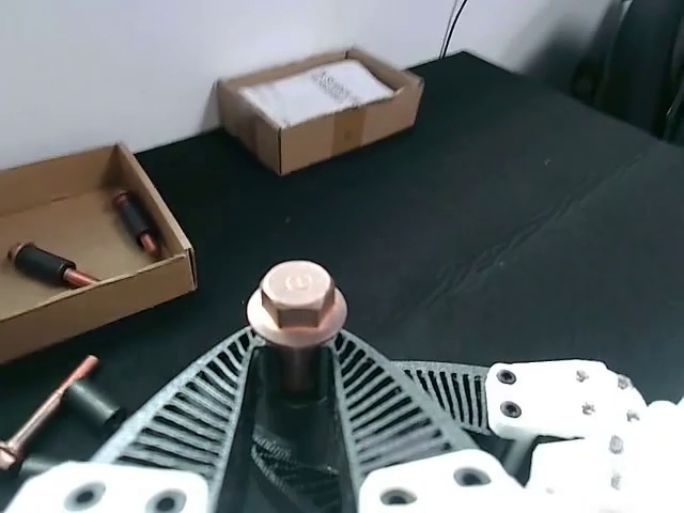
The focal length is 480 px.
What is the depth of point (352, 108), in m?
0.51
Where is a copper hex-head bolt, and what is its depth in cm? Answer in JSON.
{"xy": [297, 307], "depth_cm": 10.6}
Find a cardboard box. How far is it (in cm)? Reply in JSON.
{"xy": [56, 200], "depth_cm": 45.2}
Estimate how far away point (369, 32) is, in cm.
65.3
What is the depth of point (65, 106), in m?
0.47
